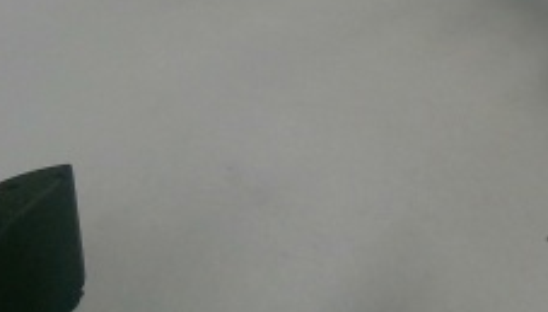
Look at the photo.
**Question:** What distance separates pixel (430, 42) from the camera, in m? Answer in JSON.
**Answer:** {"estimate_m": 0.295}

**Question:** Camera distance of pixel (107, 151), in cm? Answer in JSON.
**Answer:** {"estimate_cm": 19.2}

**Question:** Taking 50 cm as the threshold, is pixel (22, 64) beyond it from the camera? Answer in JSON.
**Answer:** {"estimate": false}

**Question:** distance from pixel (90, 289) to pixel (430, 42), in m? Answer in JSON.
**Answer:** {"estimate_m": 0.225}

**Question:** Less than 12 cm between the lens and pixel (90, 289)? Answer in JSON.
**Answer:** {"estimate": false}

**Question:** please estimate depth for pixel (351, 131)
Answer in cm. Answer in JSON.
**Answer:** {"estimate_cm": 22.8}

